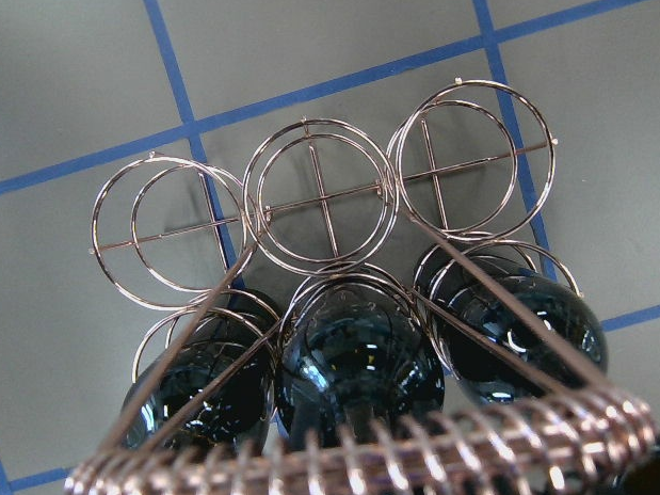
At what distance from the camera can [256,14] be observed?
37.4 centimetres

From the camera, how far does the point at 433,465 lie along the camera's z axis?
73 millimetres

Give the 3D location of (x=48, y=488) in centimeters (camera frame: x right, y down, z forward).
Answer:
(-23.9, 20.5, 41.7)

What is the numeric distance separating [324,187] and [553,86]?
0.628 ft

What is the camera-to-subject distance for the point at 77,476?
0.263ft

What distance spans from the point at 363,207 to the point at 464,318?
0.16 metres

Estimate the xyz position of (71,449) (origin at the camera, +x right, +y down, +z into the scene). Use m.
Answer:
(-0.217, 0.170, 0.413)

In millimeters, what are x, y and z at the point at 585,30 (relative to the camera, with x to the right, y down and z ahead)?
(194, -164, 370)

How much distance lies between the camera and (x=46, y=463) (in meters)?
0.41

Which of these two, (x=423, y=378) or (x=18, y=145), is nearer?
(x=423, y=378)

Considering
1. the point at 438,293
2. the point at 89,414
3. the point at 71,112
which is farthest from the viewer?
the point at 89,414

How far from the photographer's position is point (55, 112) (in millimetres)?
385

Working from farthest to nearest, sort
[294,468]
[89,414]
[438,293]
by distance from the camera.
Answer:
[89,414] > [438,293] > [294,468]

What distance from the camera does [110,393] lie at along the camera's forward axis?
408mm

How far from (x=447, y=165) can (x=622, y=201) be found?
140 mm

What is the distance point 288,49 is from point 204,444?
0.951 ft

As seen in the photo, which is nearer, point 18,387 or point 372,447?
point 372,447

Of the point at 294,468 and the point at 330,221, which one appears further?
the point at 330,221

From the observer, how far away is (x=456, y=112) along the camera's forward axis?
377mm

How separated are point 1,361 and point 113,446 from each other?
0.32m

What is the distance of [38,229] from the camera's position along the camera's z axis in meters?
0.40

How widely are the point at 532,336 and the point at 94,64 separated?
366 millimetres

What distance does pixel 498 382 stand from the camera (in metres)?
0.22
